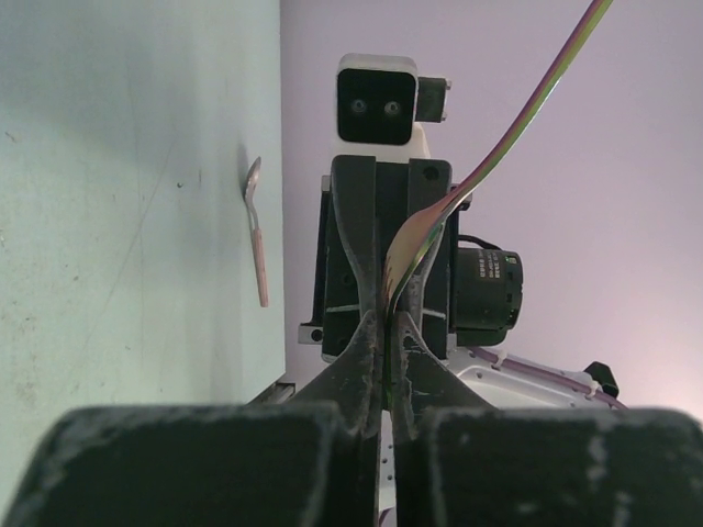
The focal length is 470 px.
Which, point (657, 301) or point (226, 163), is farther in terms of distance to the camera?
point (657, 301)

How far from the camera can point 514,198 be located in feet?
2.641

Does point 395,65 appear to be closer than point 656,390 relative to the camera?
Yes

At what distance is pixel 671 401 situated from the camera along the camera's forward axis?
0.766 meters

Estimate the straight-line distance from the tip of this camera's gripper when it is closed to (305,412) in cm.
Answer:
11.5

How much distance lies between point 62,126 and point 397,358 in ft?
0.963

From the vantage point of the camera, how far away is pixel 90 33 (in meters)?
0.333

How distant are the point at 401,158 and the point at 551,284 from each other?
63.6cm

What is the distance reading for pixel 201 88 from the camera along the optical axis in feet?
1.652

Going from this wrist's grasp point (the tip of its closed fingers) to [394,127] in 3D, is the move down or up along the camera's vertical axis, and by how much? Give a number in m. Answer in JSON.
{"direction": "up", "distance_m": 0.091}

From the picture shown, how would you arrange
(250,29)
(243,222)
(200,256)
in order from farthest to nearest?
1. (250,29)
2. (243,222)
3. (200,256)

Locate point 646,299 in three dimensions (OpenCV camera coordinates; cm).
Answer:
(51.3, 6.2, 77.2)

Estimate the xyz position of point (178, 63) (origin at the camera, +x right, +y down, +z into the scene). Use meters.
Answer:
(-0.160, -0.187, 0.455)

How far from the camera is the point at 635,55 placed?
0.776 meters

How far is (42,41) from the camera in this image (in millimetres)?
290

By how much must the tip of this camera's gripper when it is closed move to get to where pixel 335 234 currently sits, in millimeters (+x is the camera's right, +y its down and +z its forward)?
(-20, -32, 80)

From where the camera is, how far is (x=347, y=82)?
242 mm

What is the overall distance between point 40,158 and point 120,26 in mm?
140

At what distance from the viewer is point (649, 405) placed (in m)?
0.771

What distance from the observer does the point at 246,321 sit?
0.628 meters

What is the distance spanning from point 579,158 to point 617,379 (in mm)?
392

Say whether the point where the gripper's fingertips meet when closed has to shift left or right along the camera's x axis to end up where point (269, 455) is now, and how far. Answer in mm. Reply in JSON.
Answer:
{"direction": "left", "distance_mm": 18}

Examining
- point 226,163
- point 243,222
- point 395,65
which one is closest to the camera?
point 395,65

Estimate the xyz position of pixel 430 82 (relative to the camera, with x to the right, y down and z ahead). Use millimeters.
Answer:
(41, -95, 244)

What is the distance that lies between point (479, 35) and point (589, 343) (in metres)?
0.576

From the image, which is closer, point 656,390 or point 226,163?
point 226,163

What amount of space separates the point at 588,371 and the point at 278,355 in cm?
48.5
